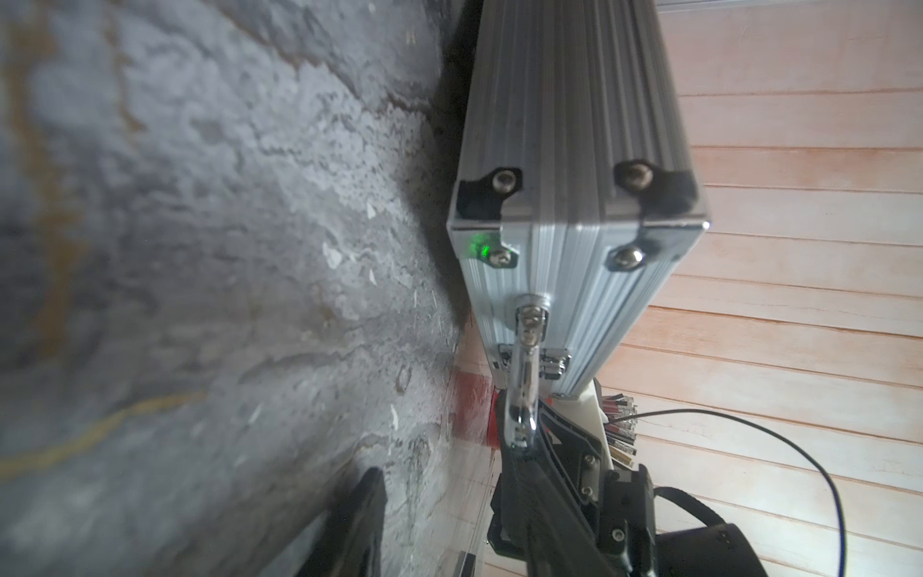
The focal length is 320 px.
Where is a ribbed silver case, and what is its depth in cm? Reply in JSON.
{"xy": [572, 101], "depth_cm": 9.9}
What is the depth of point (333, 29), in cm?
6.5
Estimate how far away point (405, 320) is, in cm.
11.8
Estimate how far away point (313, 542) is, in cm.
7.8
